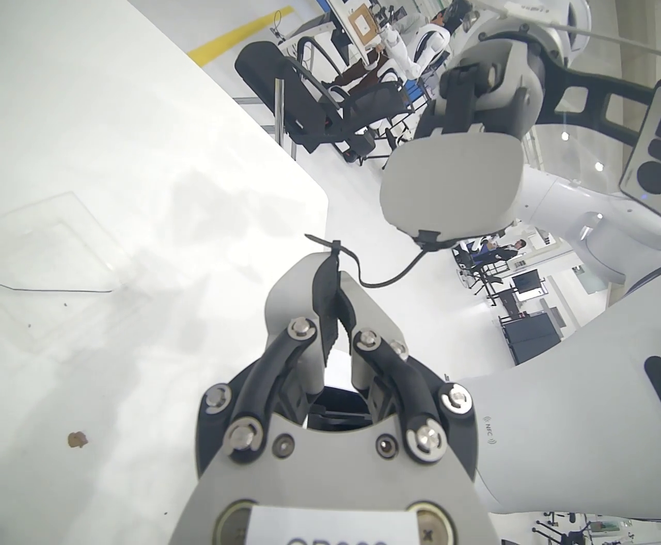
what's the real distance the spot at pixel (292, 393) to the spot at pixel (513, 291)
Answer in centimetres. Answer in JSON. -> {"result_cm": 627}
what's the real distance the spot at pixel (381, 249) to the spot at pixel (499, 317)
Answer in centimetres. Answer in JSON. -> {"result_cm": 413}
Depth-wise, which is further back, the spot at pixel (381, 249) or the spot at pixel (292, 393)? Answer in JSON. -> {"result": "spot at pixel (381, 249)"}
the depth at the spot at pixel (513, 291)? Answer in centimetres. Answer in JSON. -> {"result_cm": 510}
